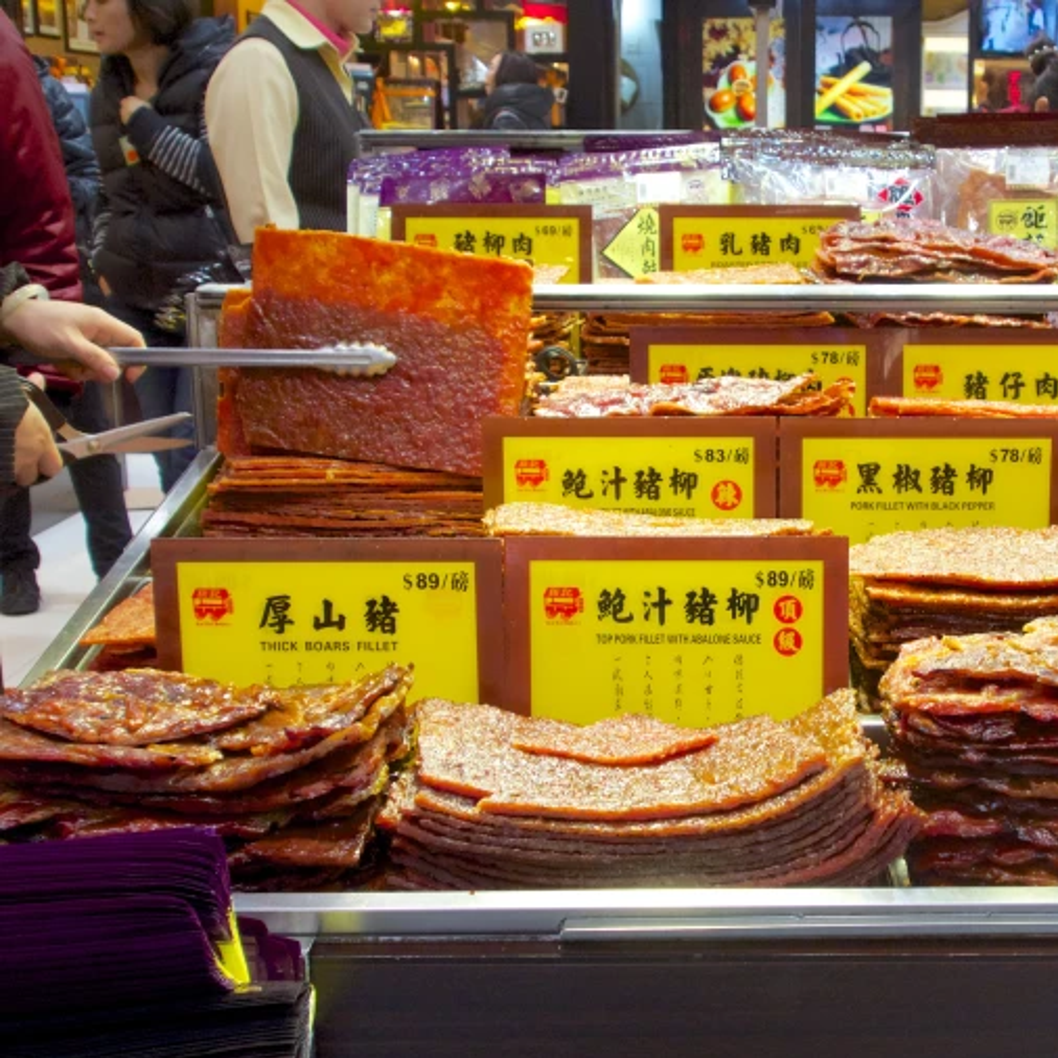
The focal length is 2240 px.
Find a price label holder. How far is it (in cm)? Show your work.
Pixel: (331, 613)
Edge pixels: (155, 601), (498, 622)
Size in the image = √((498 − 155)² + (622 − 601)²) = 344 px
Physical size ≈ 17.1 cm
Distance from the camera = focal length × physical size ÷ size in the image = 2240 × 17.1 ÷ 344 = 111.3 cm
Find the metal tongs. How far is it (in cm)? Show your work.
Pixel: (266, 358)
Edge pixels: (109, 352), (396, 360)
Size in the image = √((396 − 109)² + (360 − 352)²) = 287 px
Physical size ≈ 16.5 cm
Distance from the camera = focal length × physical size ÷ size in the image = 2240 × 16.5 ÷ 287 = 128.8 cm
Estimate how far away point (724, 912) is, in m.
0.99
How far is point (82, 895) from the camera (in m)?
0.90
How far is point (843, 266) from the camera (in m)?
1.53
